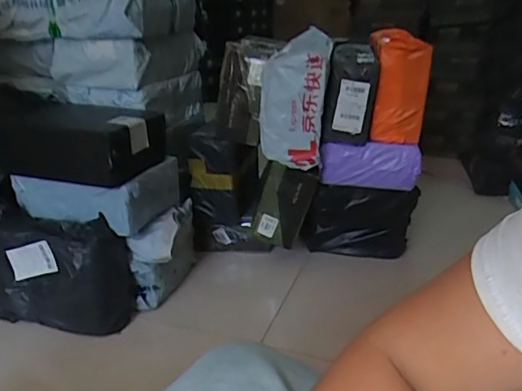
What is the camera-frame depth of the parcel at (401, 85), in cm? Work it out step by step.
Opposite edges: (401, 28), (401, 143)
Real span across the view ≈ 30.6 cm
Span in the image = 143 − 28 = 115 px
Focal length ≈ 530 px
Distance = focal length × real span / span in the image = 530 × 30.6 / 115 = 141.0 cm
